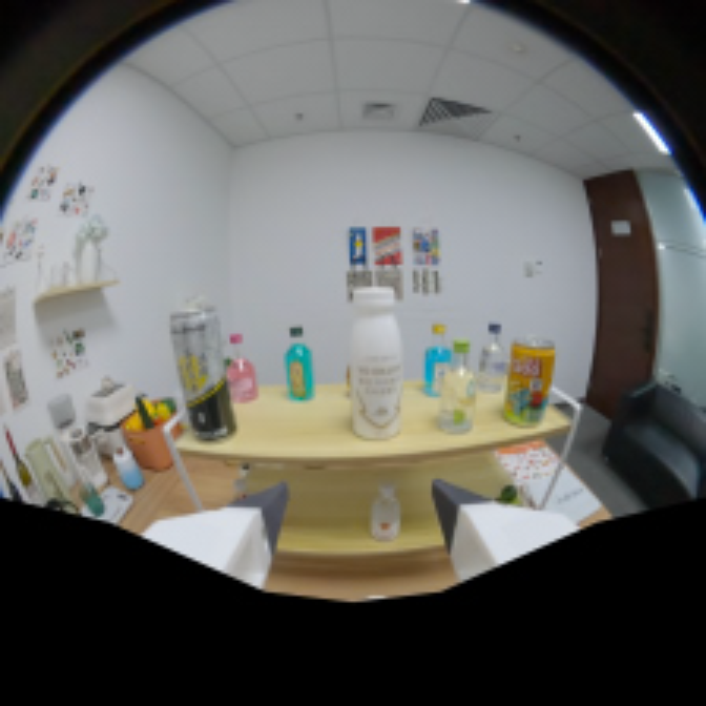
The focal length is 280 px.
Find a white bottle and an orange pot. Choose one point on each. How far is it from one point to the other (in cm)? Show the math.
White bottle: pixel (373, 364), depth ≈ 25.1 cm
Orange pot: pixel (149, 442), depth ≈ 59.9 cm
Gap in the image plane ≈ 65.1 cm
Depth gap = 59.9 - 25.1 = 34.8 cm
Distance = √(gap in the image plane² + depth gap²) = √(65.1² + 34.8²) = 73.8 cm
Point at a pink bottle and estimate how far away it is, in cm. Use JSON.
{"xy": [241, 373], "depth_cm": 36.7}
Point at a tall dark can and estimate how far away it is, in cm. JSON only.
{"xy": [200, 373], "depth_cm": 24.4}
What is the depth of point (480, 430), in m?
0.270
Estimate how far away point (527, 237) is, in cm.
187.7
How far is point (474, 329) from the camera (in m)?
2.087
